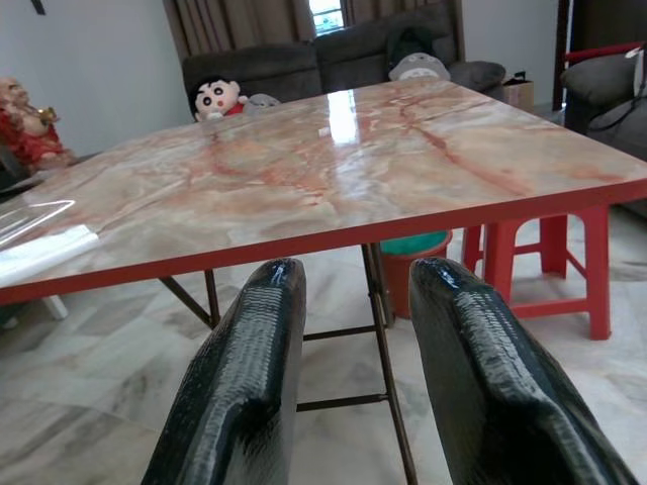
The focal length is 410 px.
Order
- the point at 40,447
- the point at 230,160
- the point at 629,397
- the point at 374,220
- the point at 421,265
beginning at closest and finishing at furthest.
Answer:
the point at 421,265
the point at 374,220
the point at 230,160
the point at 629,397
the point at 40,447

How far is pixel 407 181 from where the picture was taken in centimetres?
41.9

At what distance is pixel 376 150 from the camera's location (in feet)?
1.775

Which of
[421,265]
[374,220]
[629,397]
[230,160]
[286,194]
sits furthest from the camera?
[629,397]

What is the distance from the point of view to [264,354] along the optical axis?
6.0 cm

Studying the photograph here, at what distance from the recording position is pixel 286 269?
0.087m

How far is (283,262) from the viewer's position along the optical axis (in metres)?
0.092

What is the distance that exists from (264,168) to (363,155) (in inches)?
5.43

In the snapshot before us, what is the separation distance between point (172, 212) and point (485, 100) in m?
0.523

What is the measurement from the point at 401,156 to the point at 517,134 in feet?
0.452

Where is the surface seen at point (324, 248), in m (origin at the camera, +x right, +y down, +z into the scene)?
(-0.003, 0.008, 0.357)

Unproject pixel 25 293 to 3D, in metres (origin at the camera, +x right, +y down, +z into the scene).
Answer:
(-0.287, 0.053, 0.392)

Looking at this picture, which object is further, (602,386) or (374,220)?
(602,386)

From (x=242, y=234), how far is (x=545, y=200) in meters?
0.263

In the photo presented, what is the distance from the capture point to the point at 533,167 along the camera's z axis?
1.285 feet

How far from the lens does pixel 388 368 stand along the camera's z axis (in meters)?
0.875

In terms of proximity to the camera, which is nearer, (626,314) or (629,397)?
(629,397)

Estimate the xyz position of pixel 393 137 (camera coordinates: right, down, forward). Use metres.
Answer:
(0.092, -0.140, 0.576)

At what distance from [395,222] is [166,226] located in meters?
0.251

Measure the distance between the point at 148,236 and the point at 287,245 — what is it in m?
0.169

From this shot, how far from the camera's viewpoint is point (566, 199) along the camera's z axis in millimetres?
337

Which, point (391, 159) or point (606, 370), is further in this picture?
point (606, 370)

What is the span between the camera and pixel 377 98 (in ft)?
2.915
